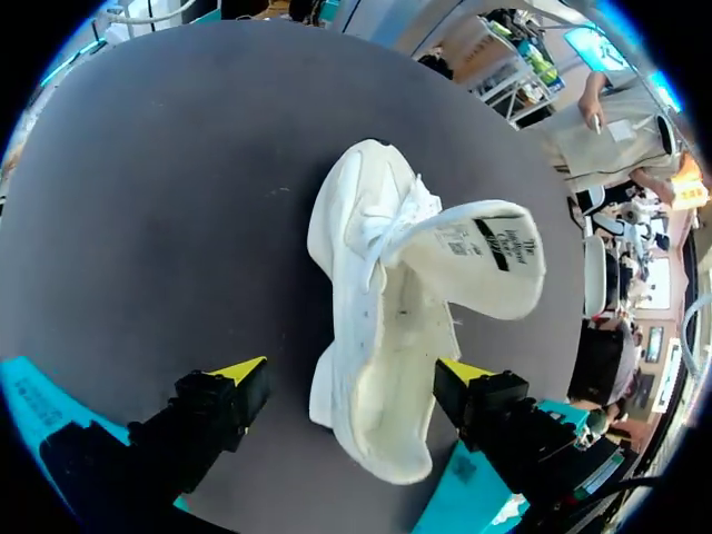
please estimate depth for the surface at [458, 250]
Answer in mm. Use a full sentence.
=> From the lens, the surface at [458, 250] is about 115 millimeters away.
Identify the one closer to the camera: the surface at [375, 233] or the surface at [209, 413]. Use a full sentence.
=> The nearer to the camera, of the surface at [375, 233] and the surface at [209, 413], is the surface at [209, 413].
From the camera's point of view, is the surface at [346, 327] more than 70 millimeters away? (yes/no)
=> Yes
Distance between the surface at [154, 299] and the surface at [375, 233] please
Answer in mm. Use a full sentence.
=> The surface at [375, 233] lies at a distance from the surface at [154, 299] of about 210 millimeters.
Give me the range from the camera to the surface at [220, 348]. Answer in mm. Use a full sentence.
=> The surface at [220, 348] is at a depth of 185 millimeters.
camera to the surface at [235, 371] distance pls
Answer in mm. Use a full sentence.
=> In camera coordinates, the surface at [235, 371] has a depth of 82 millimeters.
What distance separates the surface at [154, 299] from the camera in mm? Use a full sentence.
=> The distance from the camera to the surface at [154, 299] is 163 millimeters.
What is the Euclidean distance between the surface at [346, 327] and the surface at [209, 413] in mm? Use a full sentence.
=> The segment joining the surface at [346, 327] and the surface at [209, 413] has a length of 94 millimeters.
